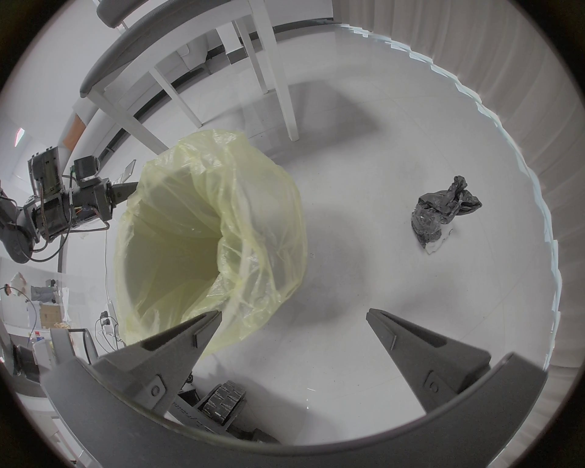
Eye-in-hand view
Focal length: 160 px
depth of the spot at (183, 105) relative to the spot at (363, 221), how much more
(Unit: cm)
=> 9.9 cm
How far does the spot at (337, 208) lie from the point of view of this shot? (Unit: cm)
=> 36.7 cm
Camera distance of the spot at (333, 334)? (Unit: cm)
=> 30.2 cm
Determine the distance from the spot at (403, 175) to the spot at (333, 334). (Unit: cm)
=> 43.2 cm
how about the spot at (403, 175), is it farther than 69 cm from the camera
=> no
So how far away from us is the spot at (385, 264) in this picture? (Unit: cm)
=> 31.7 cm
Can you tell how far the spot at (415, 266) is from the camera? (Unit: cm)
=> 30.1 cm
